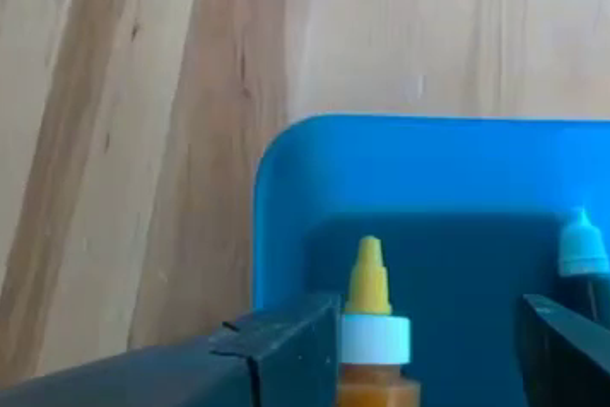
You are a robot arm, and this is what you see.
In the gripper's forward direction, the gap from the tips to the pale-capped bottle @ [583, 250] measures 7.9 cm.
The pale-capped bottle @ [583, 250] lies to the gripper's right.
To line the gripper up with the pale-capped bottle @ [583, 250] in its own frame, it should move 5.9 cm to the right and 2.2 cm down.
